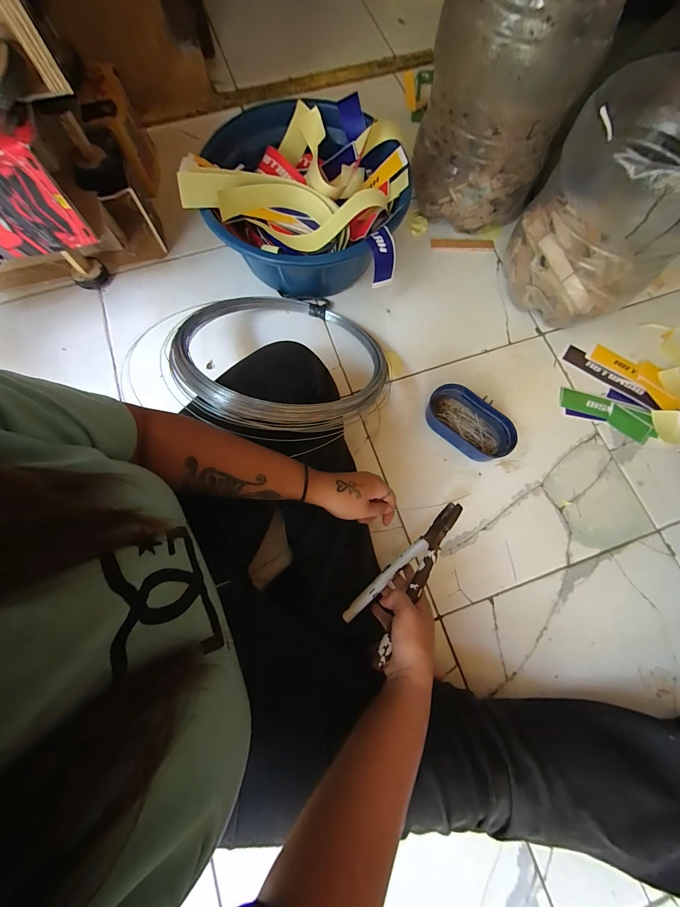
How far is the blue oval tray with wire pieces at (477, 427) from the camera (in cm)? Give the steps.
Edge pixels: (431, 394), (509, 454)
Real size ≈ 17.2 cm
Size in the image = √((509 - 431)² + (454 - 394)²) = 98 px
Focal length ≈ 330 px
Depth = focal length × real size / size in the image = 330 × 17.2 / 98 = 57.9 cm
